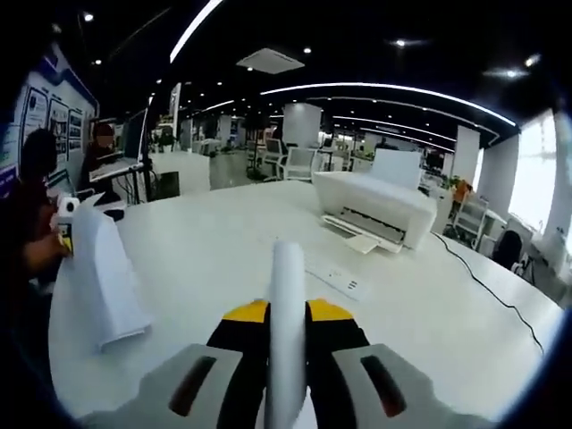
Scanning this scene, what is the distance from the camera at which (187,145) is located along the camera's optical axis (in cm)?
310.8

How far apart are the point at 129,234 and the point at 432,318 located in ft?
2.465

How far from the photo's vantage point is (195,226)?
0.488 m

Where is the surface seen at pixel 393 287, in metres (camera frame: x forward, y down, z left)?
(0.338, 0.152, -0.230)

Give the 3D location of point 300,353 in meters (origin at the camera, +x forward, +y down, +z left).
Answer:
(0.074, 0.066, -0.007)

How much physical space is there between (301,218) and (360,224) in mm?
198

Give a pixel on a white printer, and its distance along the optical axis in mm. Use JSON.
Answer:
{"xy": [375, 210], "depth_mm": 560}

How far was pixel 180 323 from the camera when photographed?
0.696ft

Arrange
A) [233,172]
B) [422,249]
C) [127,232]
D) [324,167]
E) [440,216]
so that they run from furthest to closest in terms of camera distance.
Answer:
[233,172] > [324,167] > [440,216] > [422,249] > [127,232]

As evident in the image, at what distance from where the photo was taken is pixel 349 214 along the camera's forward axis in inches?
25.53

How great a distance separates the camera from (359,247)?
1.278ft

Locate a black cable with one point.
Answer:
(483, 284)

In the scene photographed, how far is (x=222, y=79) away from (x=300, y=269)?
214.92 inches

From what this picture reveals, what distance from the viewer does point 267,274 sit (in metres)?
0.352

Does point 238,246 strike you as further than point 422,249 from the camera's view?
No

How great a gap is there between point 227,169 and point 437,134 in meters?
6.587

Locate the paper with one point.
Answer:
(103, 277)

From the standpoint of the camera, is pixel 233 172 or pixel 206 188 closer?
pixel 206 188

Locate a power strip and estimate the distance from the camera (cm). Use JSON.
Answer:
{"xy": [335, 279], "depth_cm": 35.8}

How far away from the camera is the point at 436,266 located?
408 mm

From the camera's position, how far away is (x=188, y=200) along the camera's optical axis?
666 millimetres
